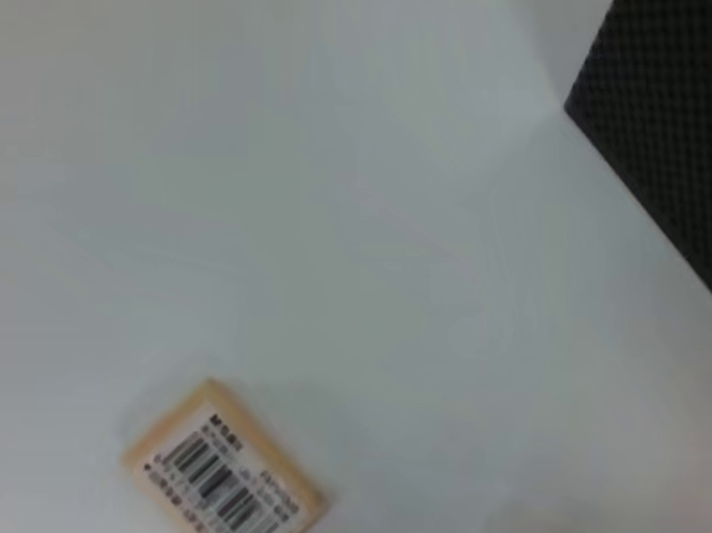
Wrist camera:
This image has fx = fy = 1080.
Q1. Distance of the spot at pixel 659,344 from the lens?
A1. Around 7.9 inches

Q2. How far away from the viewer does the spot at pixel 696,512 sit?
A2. Around 7.6 inches

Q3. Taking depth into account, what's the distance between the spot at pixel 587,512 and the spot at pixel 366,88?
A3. Around 3.6 inches

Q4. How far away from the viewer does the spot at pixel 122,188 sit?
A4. Around 8.2 inches

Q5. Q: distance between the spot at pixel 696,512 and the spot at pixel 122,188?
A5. Around 4.8 inches

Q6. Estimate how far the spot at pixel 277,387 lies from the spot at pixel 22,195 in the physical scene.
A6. Around 2.4 inches

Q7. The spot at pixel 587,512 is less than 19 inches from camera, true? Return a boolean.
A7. True

